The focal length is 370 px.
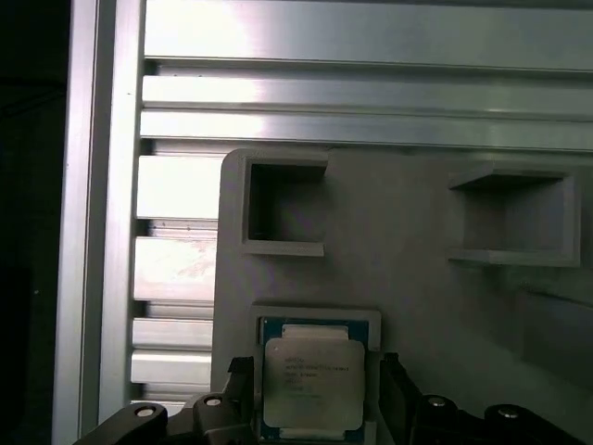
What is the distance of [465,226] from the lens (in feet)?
0.565

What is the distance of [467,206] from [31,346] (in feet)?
3.965

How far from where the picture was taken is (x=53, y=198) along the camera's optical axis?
3.342 feet

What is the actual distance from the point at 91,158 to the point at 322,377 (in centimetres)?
15.0

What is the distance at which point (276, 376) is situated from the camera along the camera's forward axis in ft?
0.502

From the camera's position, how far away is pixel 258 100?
18.2cm

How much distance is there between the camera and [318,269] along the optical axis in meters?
0.172

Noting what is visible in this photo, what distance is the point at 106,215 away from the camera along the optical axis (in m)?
0.180

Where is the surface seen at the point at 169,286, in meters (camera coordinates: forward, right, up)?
(0.179, -0.061, -0.030)

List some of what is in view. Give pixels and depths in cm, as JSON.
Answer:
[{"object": "cpu", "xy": [314, 382], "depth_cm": 15.2}]

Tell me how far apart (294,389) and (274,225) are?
72mm

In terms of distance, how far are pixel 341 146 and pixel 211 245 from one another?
0.080 metres

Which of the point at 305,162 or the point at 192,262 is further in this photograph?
the point at 192,262

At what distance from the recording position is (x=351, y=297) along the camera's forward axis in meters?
0.171

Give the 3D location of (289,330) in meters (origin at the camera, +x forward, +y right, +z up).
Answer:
(0.156, -0.002, -0.044)

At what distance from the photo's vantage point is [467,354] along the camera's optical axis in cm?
17.1

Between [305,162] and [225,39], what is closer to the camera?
[305,162]
